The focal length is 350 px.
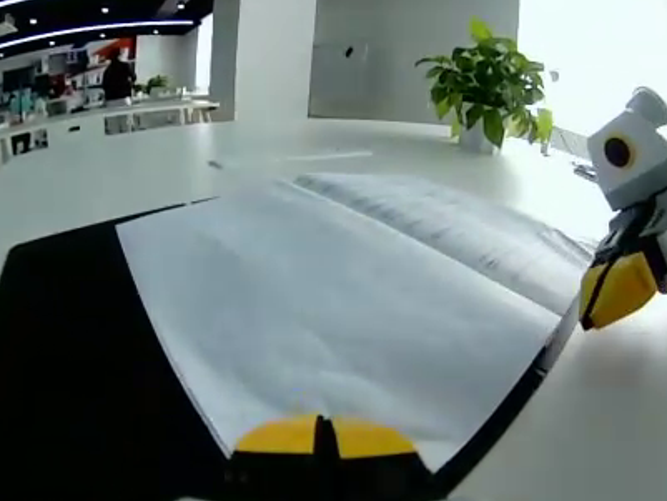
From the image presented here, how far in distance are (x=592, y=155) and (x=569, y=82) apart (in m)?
2.458

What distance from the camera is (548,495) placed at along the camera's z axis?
0.294ft

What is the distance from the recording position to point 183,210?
0.990ft

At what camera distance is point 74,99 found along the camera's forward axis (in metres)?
3.057

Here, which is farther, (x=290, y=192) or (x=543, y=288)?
(x=290, y=192)

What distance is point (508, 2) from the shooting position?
1.949 metres

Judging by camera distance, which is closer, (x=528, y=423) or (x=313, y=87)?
(x=528, y=423)

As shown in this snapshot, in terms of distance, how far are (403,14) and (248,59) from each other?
1.508m

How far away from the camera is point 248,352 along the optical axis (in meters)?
0.154

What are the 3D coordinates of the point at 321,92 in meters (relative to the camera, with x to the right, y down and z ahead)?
(-0.117, -1.700, 3.504)

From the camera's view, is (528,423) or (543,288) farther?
(543,288)

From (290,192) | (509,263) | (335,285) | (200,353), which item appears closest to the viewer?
(200,353)

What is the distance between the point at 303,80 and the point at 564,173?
2.621 metres

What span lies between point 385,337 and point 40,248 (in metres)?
0.284

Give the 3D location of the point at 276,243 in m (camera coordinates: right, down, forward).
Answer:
(-0.040, -0.005, 0.249)

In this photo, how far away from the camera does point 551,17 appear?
1.754 m

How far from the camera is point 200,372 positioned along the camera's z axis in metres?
0.139

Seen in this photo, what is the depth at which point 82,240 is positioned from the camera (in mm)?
243

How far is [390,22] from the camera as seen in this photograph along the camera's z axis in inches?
111.30

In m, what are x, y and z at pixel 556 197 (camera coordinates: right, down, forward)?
(0.380, -0.092, 0.506)

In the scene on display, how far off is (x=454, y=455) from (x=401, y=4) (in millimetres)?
3566

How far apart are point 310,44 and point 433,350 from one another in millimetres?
3216

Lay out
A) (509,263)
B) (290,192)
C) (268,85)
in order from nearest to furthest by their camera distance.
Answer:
(509,263) → (290,192) → (268,85)
